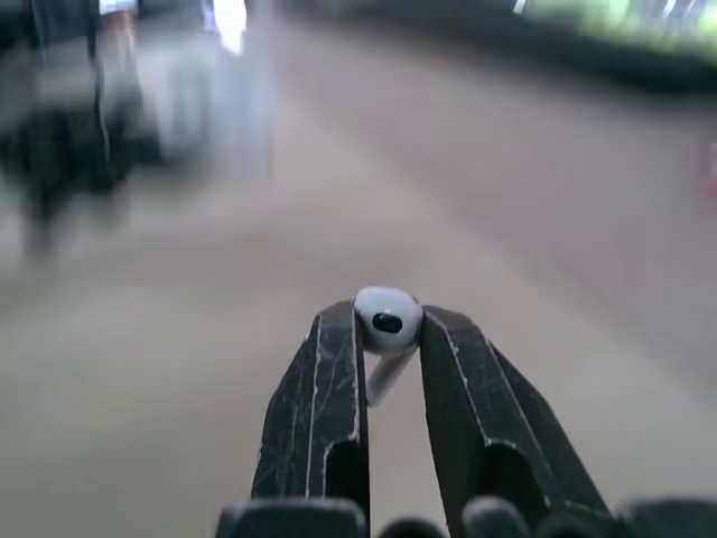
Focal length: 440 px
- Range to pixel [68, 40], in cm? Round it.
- 17 centimetres
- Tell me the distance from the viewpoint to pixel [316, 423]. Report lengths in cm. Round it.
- 6 centimetres
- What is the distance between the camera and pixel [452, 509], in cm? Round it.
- 7 centimetres
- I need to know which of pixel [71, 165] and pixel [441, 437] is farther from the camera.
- pixel [71, 165]
